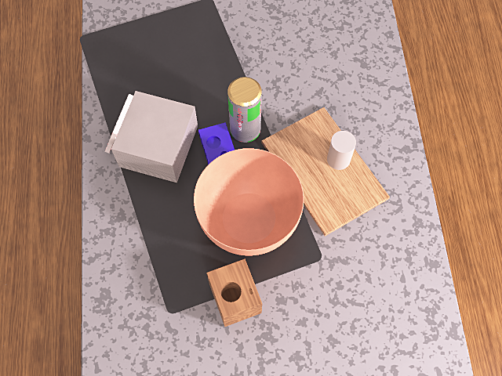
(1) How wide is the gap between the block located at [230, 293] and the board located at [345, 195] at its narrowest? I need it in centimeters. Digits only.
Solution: 14.0
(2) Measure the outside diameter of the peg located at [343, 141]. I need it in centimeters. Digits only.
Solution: 4.0
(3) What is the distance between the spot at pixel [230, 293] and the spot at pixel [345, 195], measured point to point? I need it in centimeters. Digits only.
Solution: 25.4
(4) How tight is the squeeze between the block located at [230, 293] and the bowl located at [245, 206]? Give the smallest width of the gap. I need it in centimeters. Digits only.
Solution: 0.7
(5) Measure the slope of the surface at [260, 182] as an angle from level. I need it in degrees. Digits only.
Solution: 50
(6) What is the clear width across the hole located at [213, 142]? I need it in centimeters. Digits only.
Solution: 2.4
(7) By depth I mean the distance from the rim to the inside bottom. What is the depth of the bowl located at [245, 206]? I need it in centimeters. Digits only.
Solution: 8.9
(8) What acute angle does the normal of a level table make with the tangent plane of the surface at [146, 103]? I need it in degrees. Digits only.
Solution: 90
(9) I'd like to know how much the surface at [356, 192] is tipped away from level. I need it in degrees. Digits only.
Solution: 0
